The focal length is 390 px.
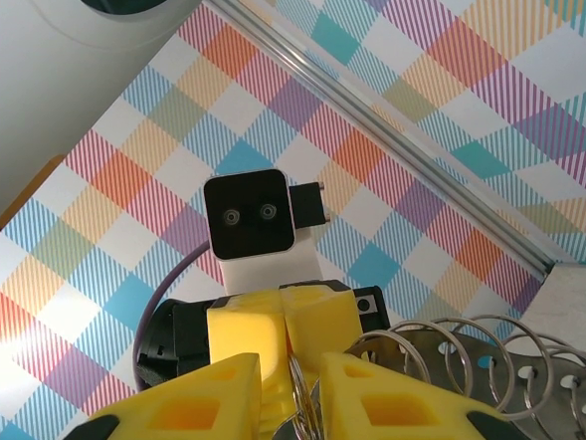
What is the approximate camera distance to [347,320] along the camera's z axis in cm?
11.9

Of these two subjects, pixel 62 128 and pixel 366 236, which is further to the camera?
pixel 62 128

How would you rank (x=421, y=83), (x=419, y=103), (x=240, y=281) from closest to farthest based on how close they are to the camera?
1. (x=240, y=281)
2. (x=421, y=83)
3. (x=419, y=103)

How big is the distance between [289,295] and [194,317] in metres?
0.062

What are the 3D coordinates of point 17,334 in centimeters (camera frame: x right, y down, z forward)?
(-52.0, 21.7, 71.6)

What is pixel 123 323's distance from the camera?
0.747 meters

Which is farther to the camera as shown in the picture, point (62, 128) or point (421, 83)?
point (62, 128)

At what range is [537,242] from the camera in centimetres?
84.6

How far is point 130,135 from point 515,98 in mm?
675

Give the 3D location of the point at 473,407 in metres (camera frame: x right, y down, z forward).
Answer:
(0.030, 0.031, 0.065)

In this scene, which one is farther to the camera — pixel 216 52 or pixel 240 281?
pixel 216 52

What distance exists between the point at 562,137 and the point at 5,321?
98.7 centimetres

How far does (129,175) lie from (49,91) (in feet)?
6.310

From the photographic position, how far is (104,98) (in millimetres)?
2645

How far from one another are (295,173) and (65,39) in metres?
2.000

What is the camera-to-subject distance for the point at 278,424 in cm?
11.8

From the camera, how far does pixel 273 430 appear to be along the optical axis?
121mm

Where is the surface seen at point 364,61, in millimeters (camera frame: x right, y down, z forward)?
(129, -285, 707)

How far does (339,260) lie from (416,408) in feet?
2.495

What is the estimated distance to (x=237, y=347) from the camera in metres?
0.115

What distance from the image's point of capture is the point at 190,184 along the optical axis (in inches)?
30.98

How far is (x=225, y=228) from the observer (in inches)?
7.47

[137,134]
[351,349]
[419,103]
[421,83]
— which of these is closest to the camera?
[351,349]
